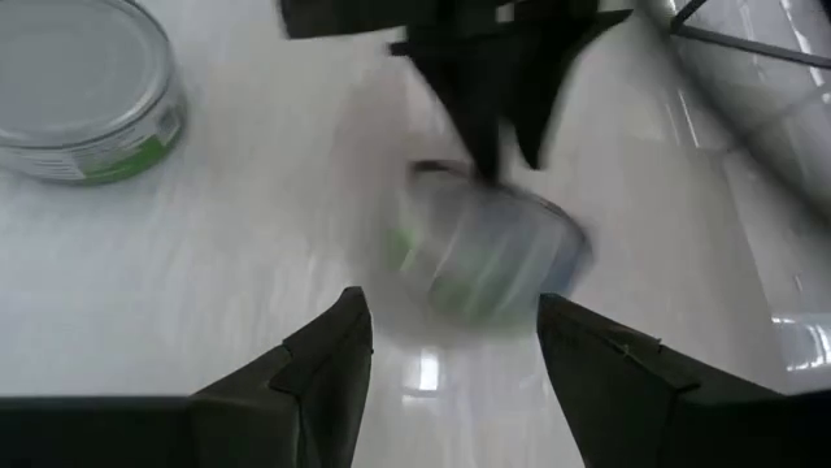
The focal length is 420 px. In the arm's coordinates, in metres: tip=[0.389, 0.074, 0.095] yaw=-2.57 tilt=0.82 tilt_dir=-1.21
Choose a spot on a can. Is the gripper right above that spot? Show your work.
Can: at (91, 90)
Going straight down, the gripper lands at: (397, 363)
Error right in the picture ≈ -0.138 m
Error up in the picture ≈ 0.096 m
Picture right, in the arm's axes = (cos(yaw), sin(yaw)) = (cos(-2.57), sin(-2.57)) = (-0.841, -0.541)
Picture up, in the arm's axes = (-sin(yaw), cos(yaw)) = (0.541, -0.841)
Move = error right × picture right + error up × picture up = -0.138 × (-0.841, -0.541) + 0.096 × (0.541, -0.841) = (0.168, -0.006) m
Goal = tip + move = (0.389, 0.074) + (0.168, -0.006) = (0.557, 0.068) m
Length of the move = √(0.168² + (-0.006)²) = 0.168 m
Lined up (within 0.02 m)? 0.168 ≥ 0.02, so no
